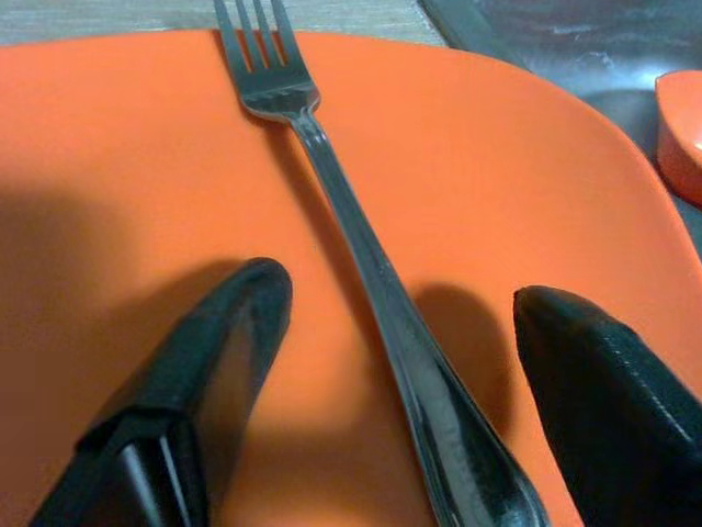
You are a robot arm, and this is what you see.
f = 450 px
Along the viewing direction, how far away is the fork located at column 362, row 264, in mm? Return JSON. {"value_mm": 106}
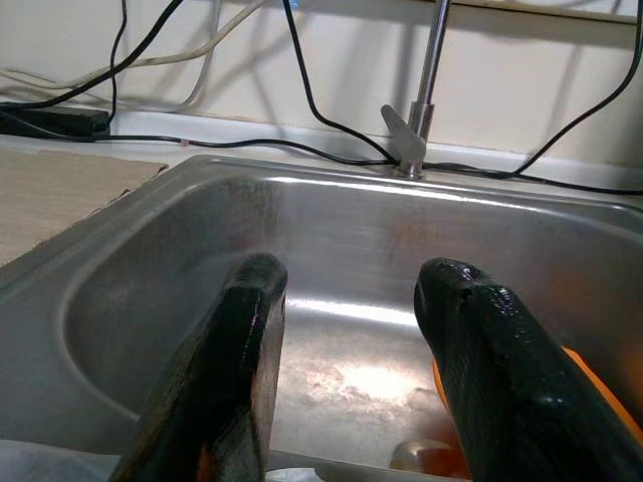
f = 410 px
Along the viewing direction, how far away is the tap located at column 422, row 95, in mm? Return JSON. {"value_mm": 454}
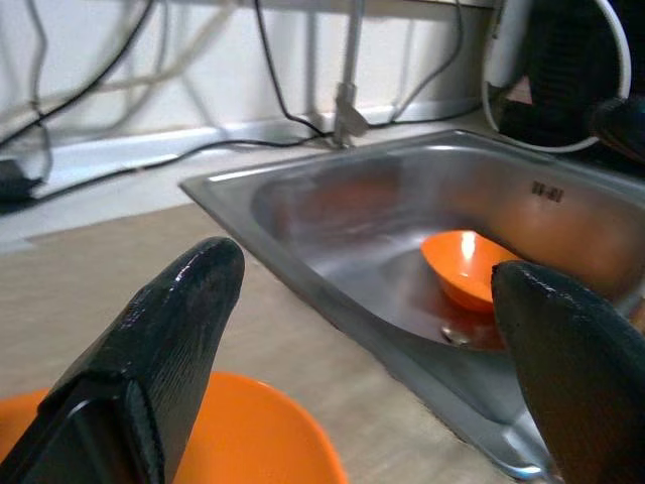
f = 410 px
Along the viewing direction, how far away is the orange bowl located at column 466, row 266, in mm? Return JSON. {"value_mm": 660}
